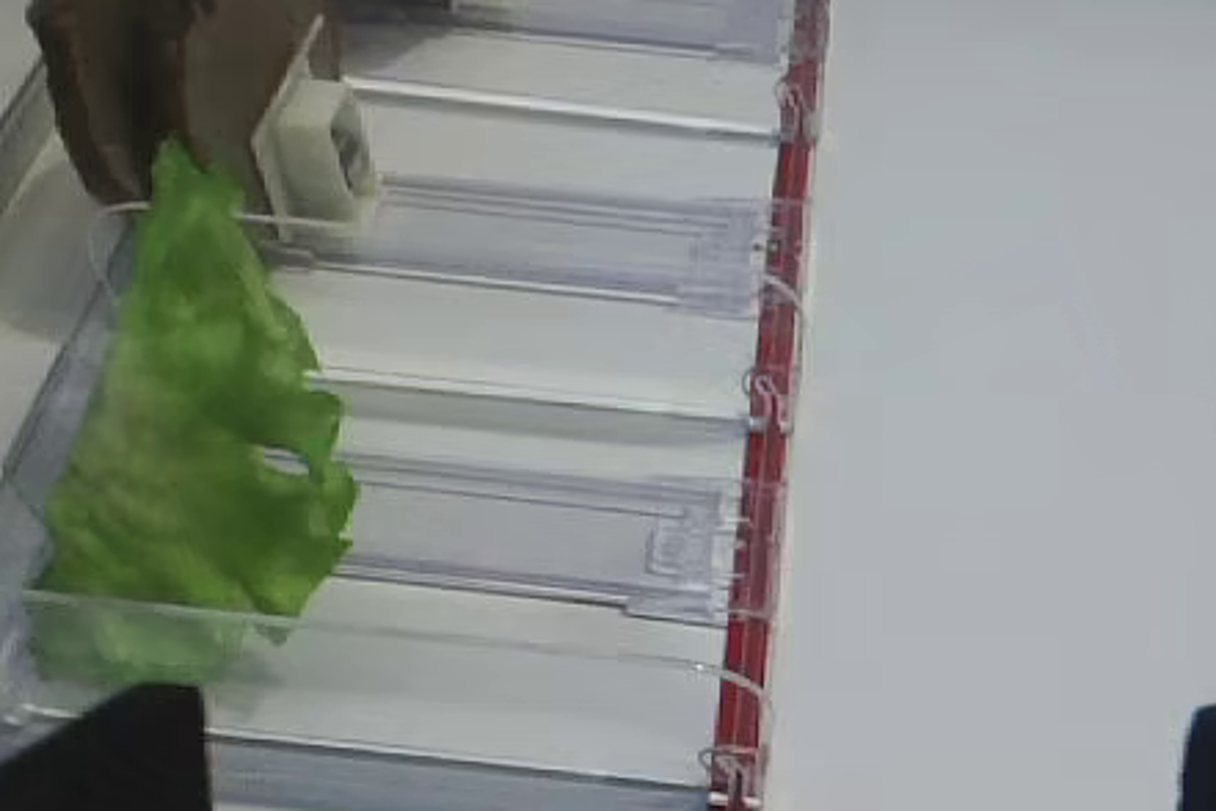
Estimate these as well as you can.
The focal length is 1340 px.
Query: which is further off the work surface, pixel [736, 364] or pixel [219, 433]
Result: pixel [219, 433]
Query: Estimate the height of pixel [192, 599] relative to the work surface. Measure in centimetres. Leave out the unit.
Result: 3
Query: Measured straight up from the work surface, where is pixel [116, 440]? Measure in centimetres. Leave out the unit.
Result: 5
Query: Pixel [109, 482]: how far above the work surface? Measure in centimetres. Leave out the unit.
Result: 5
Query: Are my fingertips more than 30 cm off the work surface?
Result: No.
